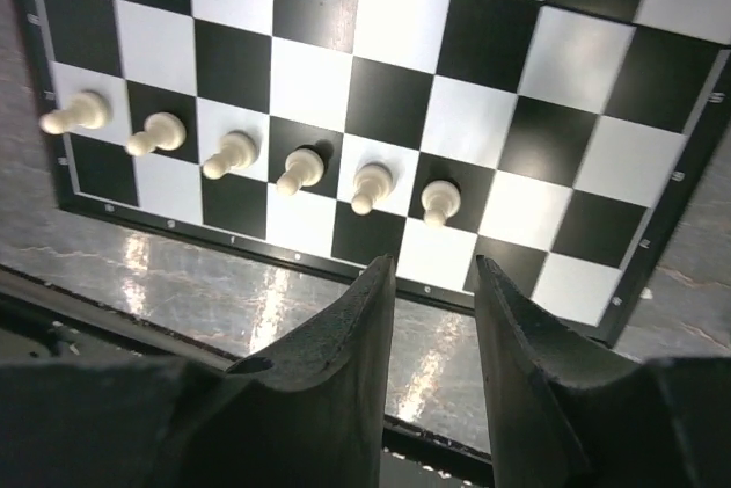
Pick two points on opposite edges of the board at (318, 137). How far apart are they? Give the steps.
True size: about 28.4 cm
Edge pixels: (45, 137), (719, 137)
Size in pixels = 719 - 45 = 674 px
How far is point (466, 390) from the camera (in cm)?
28.7
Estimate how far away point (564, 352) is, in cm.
7.8
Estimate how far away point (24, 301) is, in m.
0.31
